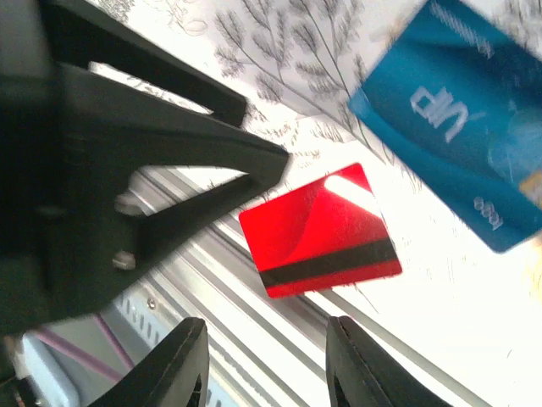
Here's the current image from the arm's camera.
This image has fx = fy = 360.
**Question:** How far are the tips of the gripper jaws from the blue VIP card at [504, 137]? Give it in cm.
**Answer:** 10.3

**Question:** Does reaching the red card at [314, 232] mean moving the hand left or right?
**Answer:** right

**Question:** Tell me how far into the scene the red card at [314, 232] sits, measured from the camera. Give it in cm.
**Answer:** 18.3

